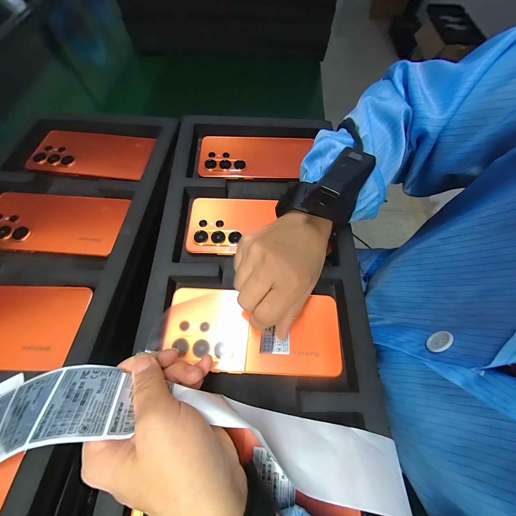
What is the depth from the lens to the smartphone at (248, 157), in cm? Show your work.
Edges: (198, 156), (302, 159)
Actual size parallel to the image plane ≈ 14.9 cm
Apparent size = √((302 − 198)² + (159 − 156)²) = 104 px
Focal length ≈ 220 px
Depth = focal length × actual size / apparent size = 220 × 14.9 / 104 = 31.5 cm
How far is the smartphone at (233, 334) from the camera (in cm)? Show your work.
Edges: (166, 327), (340, 337)
Actual size parallel to the image plane ≈ 17.3 cm
Apparent size = √((340 − 166)² + (337 − 327)²) = 174 px
Depth = focal length × actual size / apparent size = 220 × 17.3 / 174 = 21.9 cm
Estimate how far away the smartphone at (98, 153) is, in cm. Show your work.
Edges: (34, 150), (148, 161)
Actual size parallel to the image plane ≈ 15.7 cm
Apparent size = √((148 − 34)² + (161 − 150)²) = 115 px
Depth = focal length × actual size / apparent size = 220 × 15.7 / 115 = 30.0 cm
